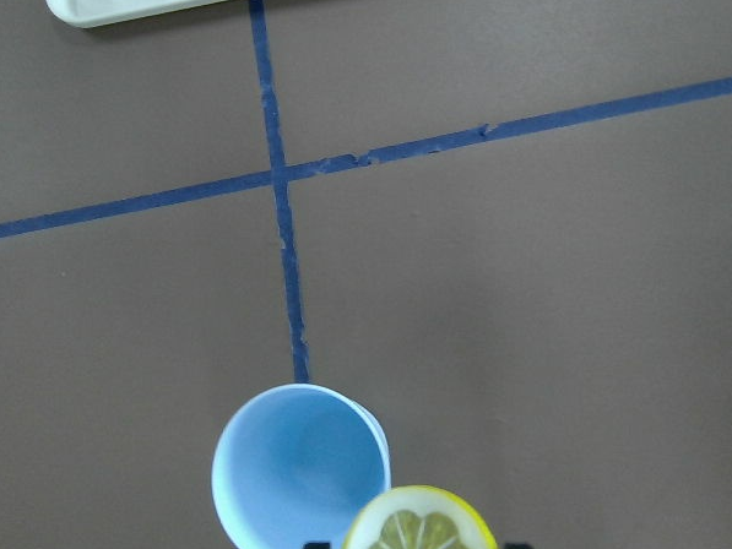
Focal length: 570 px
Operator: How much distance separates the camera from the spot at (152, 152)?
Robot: Roughly 0.374 meters
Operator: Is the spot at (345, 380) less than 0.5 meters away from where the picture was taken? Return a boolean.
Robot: True
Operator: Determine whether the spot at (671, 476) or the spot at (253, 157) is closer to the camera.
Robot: The spot at (671, 476)
